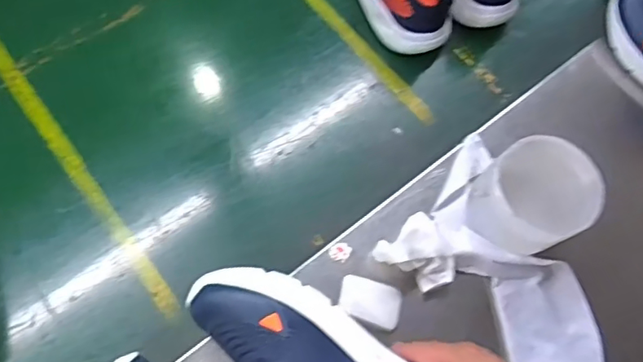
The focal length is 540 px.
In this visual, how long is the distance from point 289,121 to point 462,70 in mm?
219

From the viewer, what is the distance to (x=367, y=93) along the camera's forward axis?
0.638 meters

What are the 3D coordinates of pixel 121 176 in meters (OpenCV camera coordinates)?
(-0.215, -0.005, 0.564)

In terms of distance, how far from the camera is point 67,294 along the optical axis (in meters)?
0.510

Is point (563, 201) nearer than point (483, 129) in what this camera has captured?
Yes

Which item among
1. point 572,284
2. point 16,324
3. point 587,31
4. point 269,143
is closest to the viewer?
point 16,324

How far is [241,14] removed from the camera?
2.119 ft

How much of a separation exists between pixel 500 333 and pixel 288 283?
0.734 feet

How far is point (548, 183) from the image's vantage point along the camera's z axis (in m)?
0.548

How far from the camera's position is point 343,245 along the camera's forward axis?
0.534 m

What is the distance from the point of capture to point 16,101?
57.6cm

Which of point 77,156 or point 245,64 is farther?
point 245,64

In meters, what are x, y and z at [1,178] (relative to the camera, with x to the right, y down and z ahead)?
(-0.335, -0.002, 0.540)

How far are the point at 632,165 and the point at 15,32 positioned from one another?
757 mm

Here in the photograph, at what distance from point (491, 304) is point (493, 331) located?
0.087ft

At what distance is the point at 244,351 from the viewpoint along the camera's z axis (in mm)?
423

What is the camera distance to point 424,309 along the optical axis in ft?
1.715

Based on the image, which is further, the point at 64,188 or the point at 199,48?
the point at 199,48

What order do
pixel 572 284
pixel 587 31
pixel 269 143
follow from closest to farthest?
pixel 572 284 < pixel 269 143 < pixel 587 31

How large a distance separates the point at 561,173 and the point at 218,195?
1.103 ft

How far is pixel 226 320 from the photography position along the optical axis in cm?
42.8

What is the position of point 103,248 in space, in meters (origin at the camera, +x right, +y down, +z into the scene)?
(-0.222, 0.068, 0.533)

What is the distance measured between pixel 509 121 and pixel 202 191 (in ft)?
1.135
